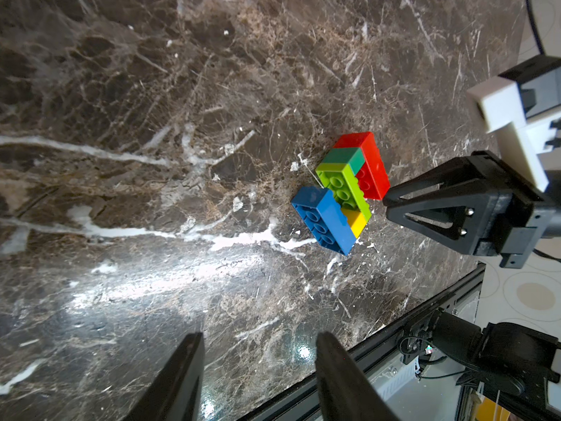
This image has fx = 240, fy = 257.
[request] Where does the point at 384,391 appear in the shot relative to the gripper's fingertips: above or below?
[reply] Below.
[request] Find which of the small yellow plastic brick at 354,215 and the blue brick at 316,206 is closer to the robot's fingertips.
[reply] The blue brick.
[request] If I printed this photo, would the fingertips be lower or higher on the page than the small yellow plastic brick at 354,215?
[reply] Lower.
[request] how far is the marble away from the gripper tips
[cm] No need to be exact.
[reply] 13 cm.
